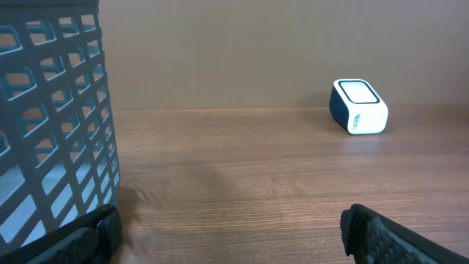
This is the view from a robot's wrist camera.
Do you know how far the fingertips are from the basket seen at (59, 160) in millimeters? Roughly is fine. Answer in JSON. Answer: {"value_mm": 154}
